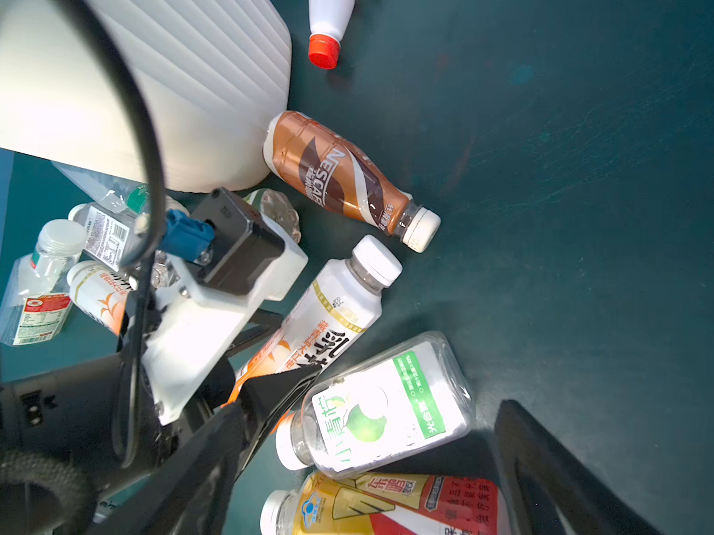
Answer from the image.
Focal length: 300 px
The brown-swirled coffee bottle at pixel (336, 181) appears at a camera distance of 0.237 metres.
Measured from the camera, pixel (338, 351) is 0.245 metres away.
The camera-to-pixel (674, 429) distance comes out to 0.188 metres.
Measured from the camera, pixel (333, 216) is 0.296 metres away.
